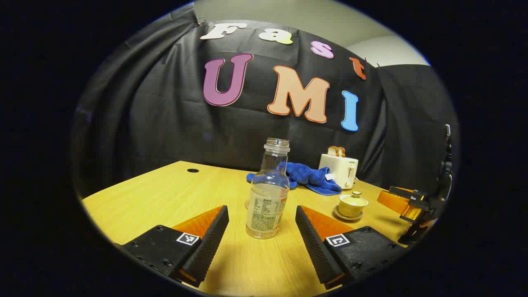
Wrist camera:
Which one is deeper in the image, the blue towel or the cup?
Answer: The blue towel
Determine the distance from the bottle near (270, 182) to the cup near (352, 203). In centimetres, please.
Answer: 23.9 centimeters
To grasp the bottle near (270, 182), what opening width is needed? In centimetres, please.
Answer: 5.1 centimeters
